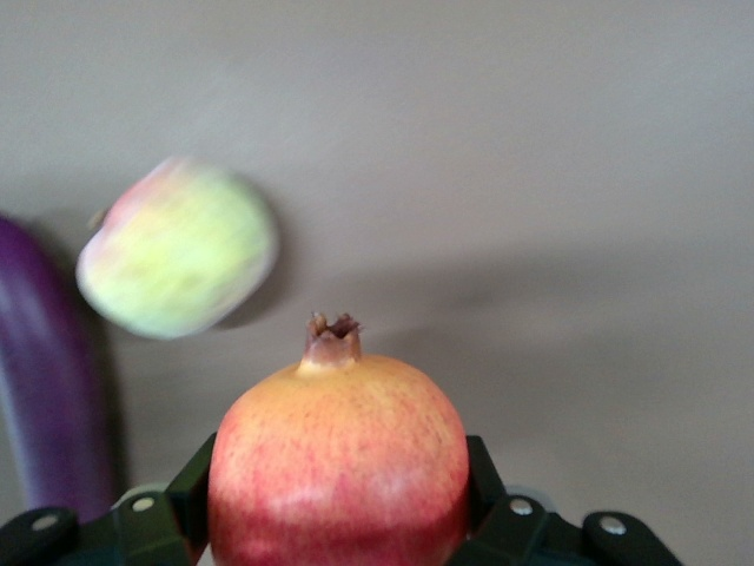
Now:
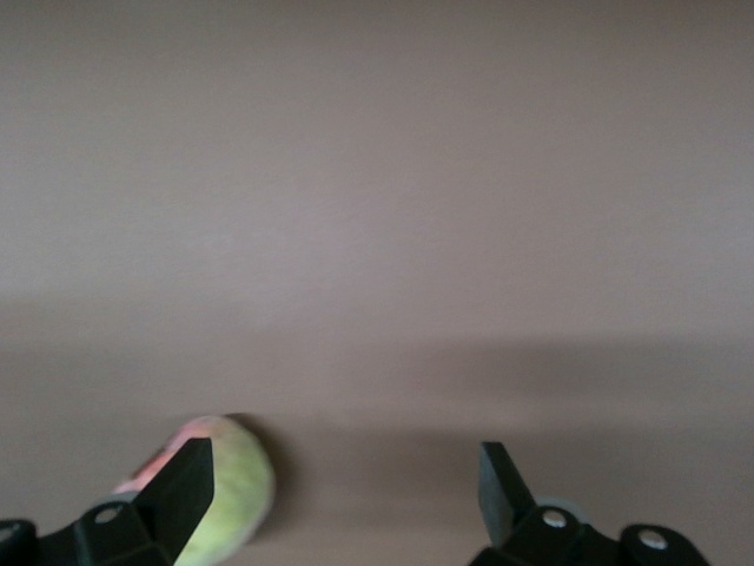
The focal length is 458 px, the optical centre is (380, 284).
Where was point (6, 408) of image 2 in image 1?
out of view
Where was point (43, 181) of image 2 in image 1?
out of view
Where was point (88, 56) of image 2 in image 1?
out of view
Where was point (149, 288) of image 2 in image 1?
[61, 33]
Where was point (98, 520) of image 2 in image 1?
on the gripper
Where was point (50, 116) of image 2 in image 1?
out of view
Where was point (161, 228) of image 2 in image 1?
out of view
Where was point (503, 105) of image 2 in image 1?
out of view
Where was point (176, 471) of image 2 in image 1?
on the gripper
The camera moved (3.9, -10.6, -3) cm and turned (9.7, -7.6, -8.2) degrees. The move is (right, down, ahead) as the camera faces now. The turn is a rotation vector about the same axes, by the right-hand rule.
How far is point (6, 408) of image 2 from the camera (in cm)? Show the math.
In image 1: out of view, so can't triangulate
Depth ≈ 30.4 cm
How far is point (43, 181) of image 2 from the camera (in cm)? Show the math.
In image 1: out of view, so can't triangulate
Depth ≈ 30.6 cm
